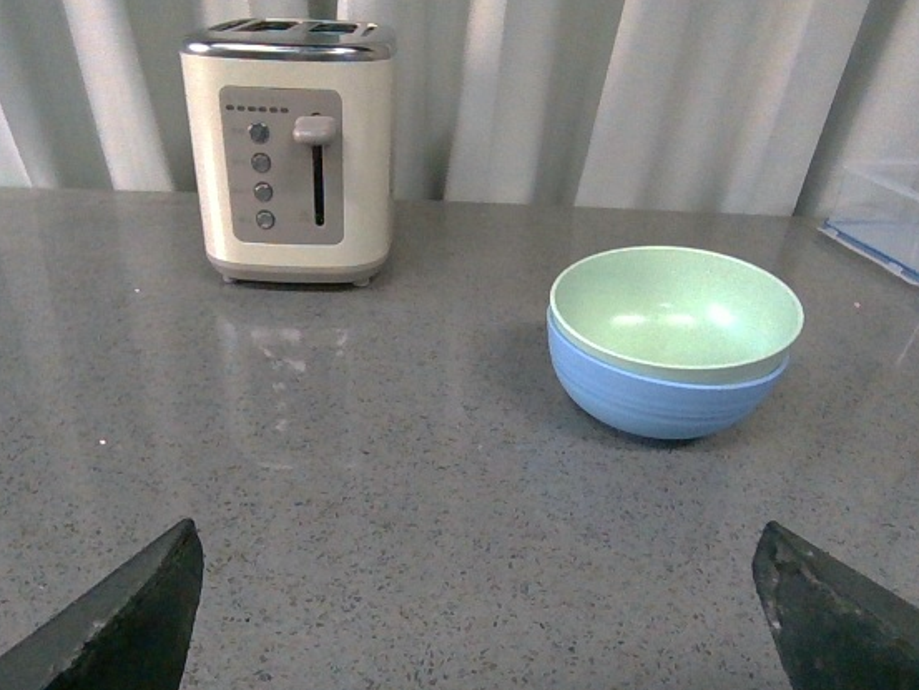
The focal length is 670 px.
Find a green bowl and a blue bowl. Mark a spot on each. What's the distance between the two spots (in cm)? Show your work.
Green bowl: at (673, 313), depth ≈ 43.8 cm
Blue bowl: at (640, 404), depth ≈ 35.0 cm
Gap in the image plane ≈ 8.1 cm
Depth gap = 43.8 − 35.0 = 8.8 cm
Total distance = √(gap in the image plane² + depth gap²) = √(8.1² + 8.8²) = 12.0 cm
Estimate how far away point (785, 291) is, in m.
0.37
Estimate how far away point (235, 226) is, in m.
0.50
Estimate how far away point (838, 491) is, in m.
0.35
